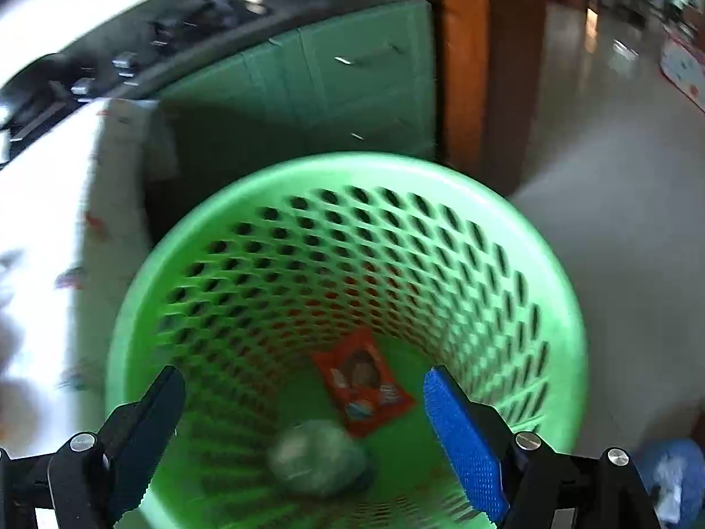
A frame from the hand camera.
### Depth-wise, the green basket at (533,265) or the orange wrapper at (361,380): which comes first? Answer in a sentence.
From the camera's viewpoint, the closer of the green basket at (533,265) and the orange wrapper at (361,380) is the green basket.

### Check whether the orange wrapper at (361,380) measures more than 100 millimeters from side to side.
no

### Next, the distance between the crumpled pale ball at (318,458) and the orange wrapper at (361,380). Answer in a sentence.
The Euclidean distance from the crumpled pale ball at (318,458) to the orange wrapper at (361,380) measures 118 millimeters.

